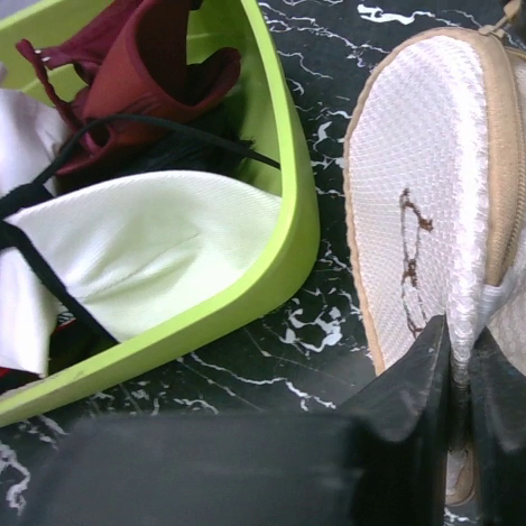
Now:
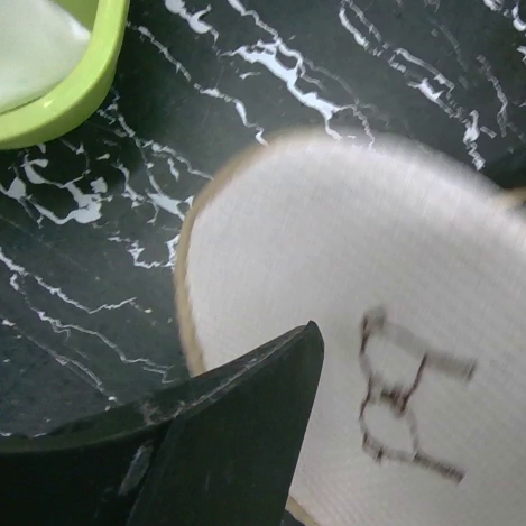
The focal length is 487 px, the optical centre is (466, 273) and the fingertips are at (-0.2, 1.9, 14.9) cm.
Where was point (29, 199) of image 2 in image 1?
[298, 340]
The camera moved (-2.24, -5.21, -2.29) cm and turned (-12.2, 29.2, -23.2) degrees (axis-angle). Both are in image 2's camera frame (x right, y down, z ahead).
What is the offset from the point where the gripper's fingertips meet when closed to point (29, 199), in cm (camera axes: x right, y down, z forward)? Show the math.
Same point in image 1: (298, 340)
Lens distortion: small
Corrected for the turn = (298, 340) rotated by (12.2, -29.2, 23.2) degrees = (-72, 73)
Shift in y = 73 - 199 = -126 px
Pixels from centre = 73 - 273 = -200 px
Depth = (focal length × move down - pixels from centre × move ahead) / shift = (487 × (-5.21) - (-200) × (-2.29)) / (-126) = (-2537.27 - 458) / (-126) = -2995.27 / (-126) = 23.8 cm
Right of the camera ≈ -21.7 cm
Down from the camera ≈ -3.7 cm
From the fingertips = (right, down, depth) - fingertips = (-21.7, -3.7, 23.8) - (-0.2, 1.9, 14.9) = (-21.5, -5.6, 8.9) cm
Would the fingertips close on that exact spot? no
